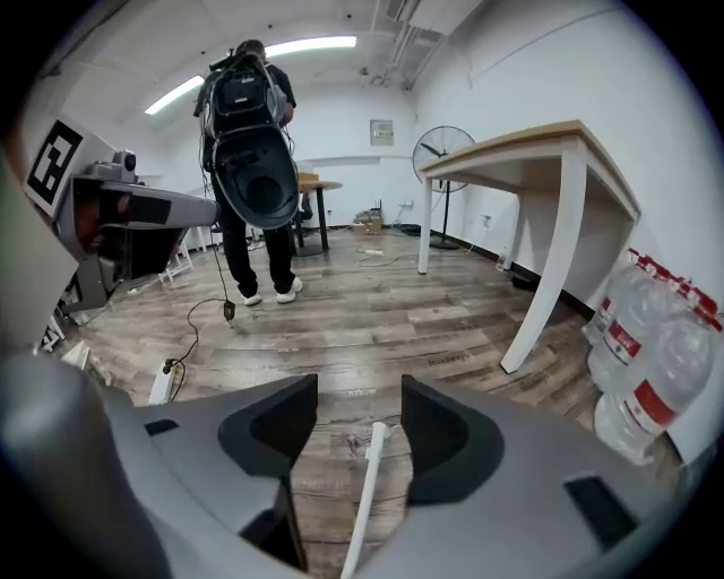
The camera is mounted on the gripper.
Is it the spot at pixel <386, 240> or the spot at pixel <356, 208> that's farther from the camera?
spot at pixel <356, 208>
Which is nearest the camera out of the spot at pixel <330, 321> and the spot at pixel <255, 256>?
spot at pixel <330, 321>
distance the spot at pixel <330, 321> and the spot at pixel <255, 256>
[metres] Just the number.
1.86
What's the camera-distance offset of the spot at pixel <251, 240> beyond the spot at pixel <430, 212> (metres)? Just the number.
2.26
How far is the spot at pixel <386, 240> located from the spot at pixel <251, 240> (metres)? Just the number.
2.93
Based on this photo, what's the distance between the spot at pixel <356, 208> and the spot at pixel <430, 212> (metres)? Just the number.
2.57
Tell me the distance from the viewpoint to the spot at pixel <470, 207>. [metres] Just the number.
1.68
